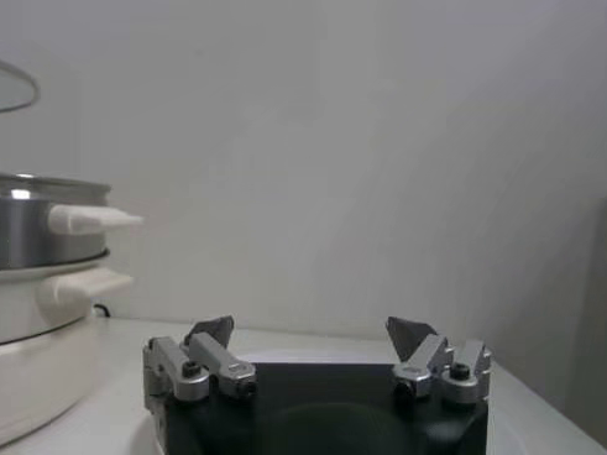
Find how much deeper the spot at pixel (x=298, y=220) is than the spot at pixel (x=30, y=277) in this image.
38.6 centimetres
The spot at pixel (x=115, y=411) or the spot at pixel (x=540, y=302), which one's closer?
the spot at pixel (x=115, y=411)
Could you figure out which of the spot at pixel (x=56, y=340) and the spot at pixel (x=474, y=93) is farther away?
the spot at pixel (x=474, y=93)
